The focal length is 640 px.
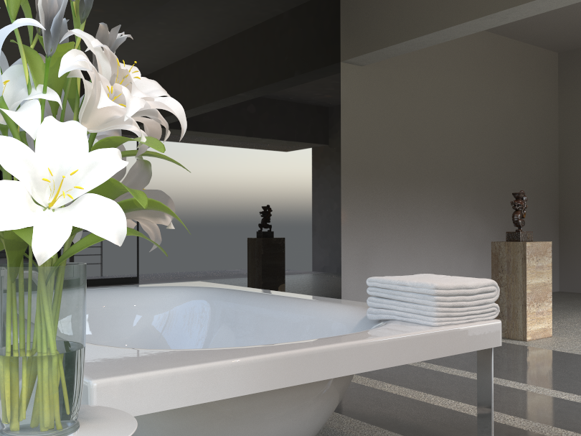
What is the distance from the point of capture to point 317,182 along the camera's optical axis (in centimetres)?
562

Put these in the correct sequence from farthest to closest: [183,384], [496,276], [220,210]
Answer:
[220,210] → [496,276] → [183,384]

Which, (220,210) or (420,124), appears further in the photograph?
(420,124)

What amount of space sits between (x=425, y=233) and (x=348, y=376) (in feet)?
15.4

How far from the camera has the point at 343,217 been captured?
5.80 meters

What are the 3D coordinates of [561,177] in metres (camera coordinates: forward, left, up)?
(7.97, -3.40, 0.50)

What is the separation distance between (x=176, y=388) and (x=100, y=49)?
2.30ft

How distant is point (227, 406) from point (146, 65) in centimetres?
350

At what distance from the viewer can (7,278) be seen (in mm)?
939

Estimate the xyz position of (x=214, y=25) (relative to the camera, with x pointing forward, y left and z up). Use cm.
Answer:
(501, 60, 151)

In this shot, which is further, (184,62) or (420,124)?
(420,124)

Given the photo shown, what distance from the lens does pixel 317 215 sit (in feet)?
18.4

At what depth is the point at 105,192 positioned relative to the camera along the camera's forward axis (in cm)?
100

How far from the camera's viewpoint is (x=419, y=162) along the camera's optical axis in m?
6.44

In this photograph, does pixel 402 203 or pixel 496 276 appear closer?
pixel 496 276

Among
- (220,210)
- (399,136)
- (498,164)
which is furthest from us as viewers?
(498,164)

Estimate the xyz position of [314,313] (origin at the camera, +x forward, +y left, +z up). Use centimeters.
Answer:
(248, -9, -37)

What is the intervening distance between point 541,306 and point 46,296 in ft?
13.9

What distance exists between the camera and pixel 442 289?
189 centimetres

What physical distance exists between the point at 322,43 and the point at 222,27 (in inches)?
40.6

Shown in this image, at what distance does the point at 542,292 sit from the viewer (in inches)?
180

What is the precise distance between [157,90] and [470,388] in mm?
2597

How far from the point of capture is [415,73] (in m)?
6.42
